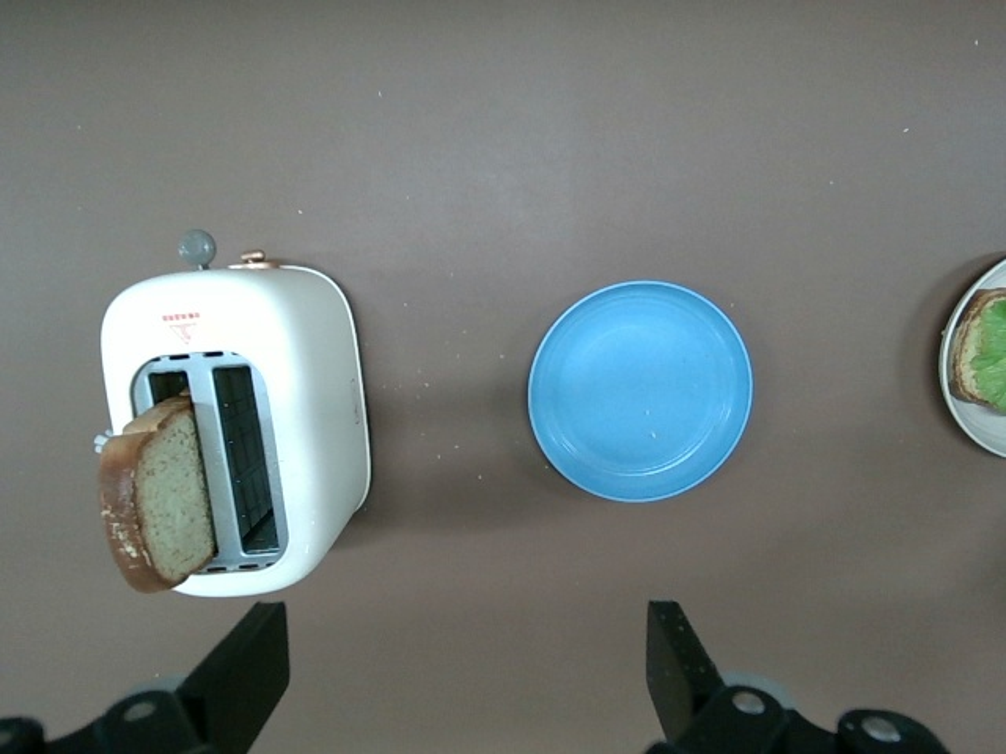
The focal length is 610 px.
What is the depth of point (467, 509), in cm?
57.7
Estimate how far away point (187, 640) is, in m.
0.597
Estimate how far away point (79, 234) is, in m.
0.528
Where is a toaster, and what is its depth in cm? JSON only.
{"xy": [301, 412], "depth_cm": 40.3}
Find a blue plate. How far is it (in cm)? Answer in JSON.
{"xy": [640, 391], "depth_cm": 55.3}
